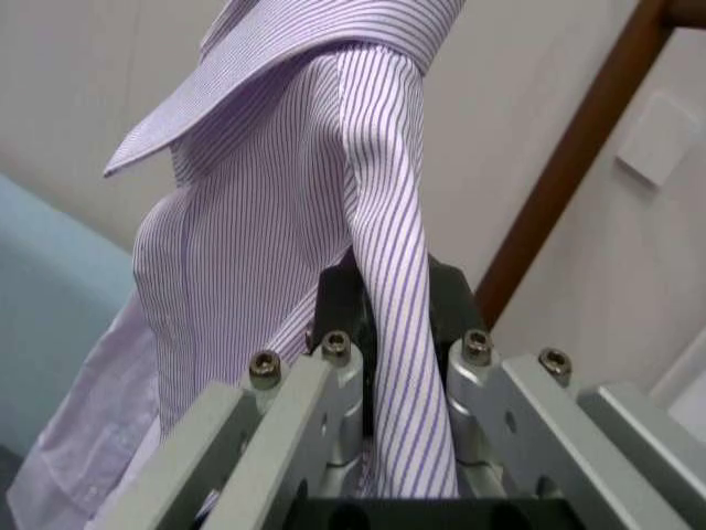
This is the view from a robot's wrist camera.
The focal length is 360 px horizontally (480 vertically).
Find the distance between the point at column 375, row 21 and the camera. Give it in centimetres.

12.3 centimetres

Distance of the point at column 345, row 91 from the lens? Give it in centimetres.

12.1 centimetres

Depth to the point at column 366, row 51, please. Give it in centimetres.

12.5 centimetres

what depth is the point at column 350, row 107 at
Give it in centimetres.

11.9 centimetres

